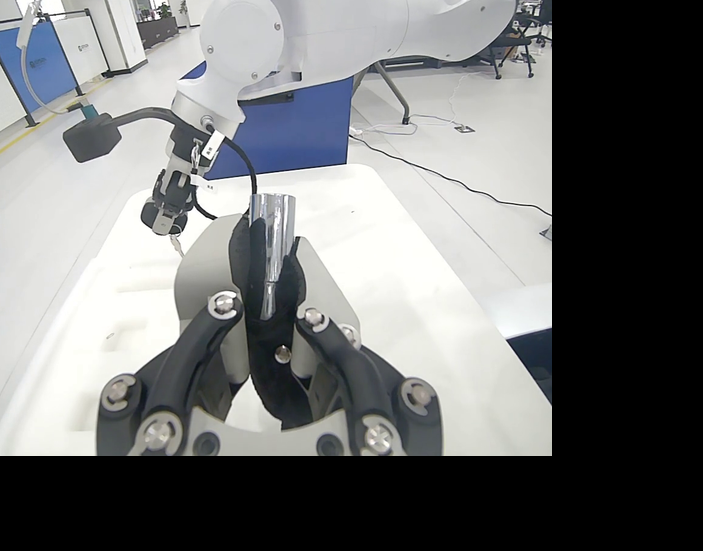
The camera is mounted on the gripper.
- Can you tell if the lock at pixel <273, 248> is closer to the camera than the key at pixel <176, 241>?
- yes
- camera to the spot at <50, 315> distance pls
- around 118.2 cm
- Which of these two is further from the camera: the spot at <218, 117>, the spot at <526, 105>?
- the spot at <526, 105>
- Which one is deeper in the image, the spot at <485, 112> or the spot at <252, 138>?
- the spot at <485, 112>
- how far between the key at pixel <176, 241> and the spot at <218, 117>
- around 19.0 cm
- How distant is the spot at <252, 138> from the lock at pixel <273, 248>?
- around 66.5 cm
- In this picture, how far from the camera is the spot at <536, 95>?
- around 292.2 cm
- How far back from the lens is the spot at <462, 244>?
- around 136.2 cm
